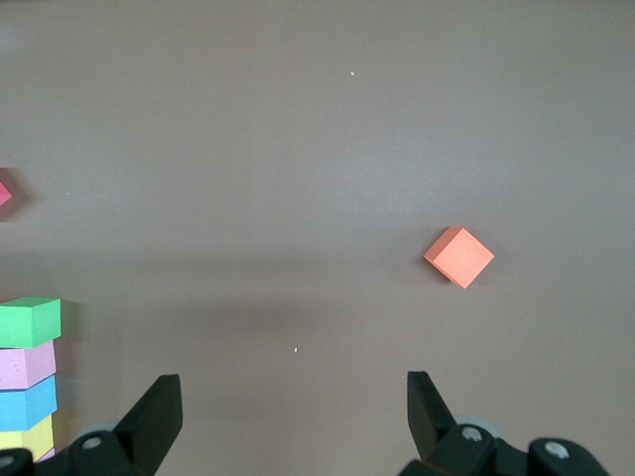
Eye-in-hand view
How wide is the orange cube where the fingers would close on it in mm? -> 74
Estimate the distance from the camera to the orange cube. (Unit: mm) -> 528
